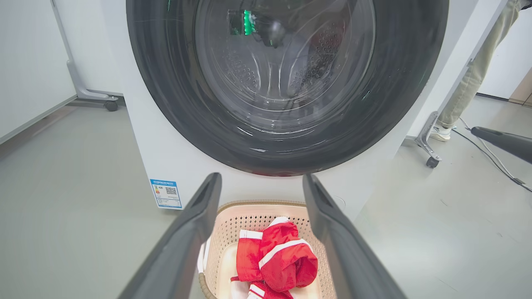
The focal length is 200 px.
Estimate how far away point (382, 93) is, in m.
0.338
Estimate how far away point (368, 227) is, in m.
0.624
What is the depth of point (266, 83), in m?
0.393
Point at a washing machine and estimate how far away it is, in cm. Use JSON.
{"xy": [274, 84], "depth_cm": 39.5}
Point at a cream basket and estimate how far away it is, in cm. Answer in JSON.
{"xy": [242, 215], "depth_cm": 47.3}
